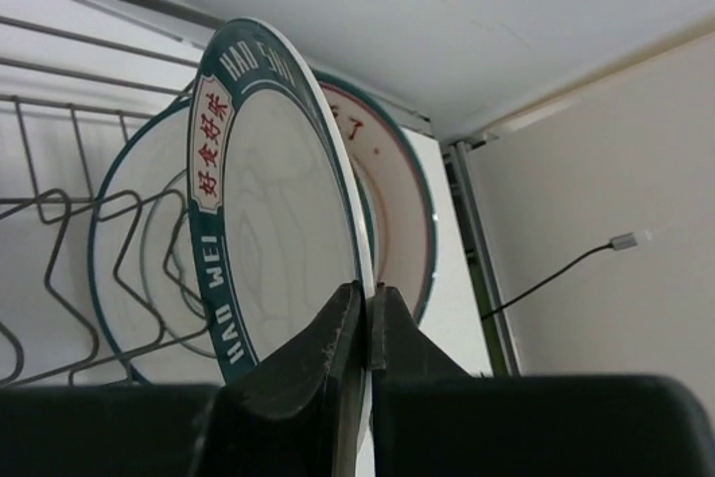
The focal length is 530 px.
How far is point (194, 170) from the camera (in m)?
0.23
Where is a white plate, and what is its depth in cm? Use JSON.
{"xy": [393, 185], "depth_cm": 28.1}
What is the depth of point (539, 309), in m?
0.88
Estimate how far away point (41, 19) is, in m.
0.34
